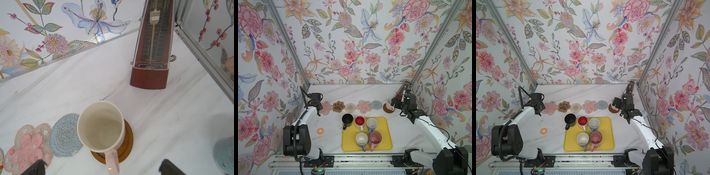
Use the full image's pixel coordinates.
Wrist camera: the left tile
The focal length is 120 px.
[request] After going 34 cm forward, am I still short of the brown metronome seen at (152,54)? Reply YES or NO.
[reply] NO
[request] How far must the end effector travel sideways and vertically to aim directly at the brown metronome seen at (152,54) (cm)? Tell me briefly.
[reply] 11.3 cm right and 5.5 cm up, then it's aligned.
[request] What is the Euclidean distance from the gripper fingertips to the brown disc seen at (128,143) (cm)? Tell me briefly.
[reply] I estimate 18.8 cm.
